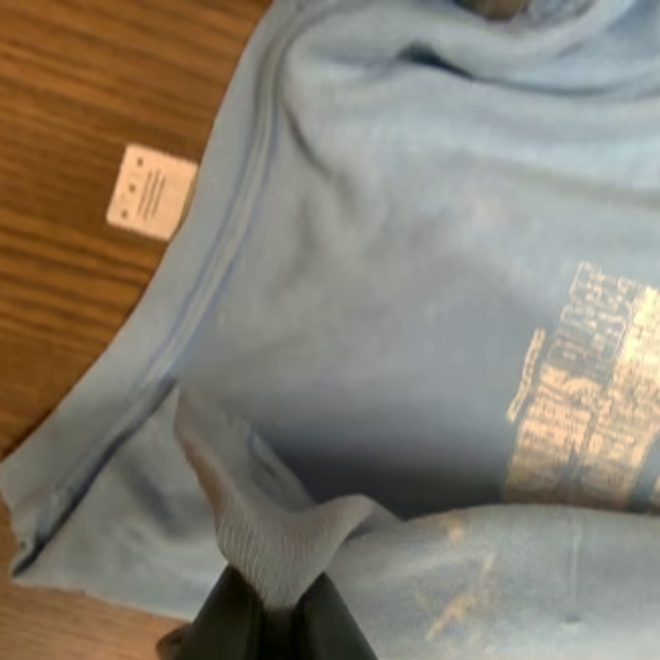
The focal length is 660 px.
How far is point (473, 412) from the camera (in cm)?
23.0
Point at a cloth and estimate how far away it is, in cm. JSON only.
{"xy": [531, 305], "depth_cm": 22.7}
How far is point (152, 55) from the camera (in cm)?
21.0
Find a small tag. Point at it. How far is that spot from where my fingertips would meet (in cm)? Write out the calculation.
Where the fingertips would meet: at (274, 597), depth: about 9.5 cm
Small tag: at (154, 174), depth: about 21.5 cm
Forward = object depth - fingertip depth = 21.5 - 9.5 = 12.0 cm
Right of the fingertips: about -4.1 cm
Down from the fingertips: about -9.6 cm
Distance = sqrt(forward^2 + right^2 + down^2) = sqrt(12.0^2 + (-4.1)^2 + (-9.6)^2) = 15.9 cm
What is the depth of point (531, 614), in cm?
20.9
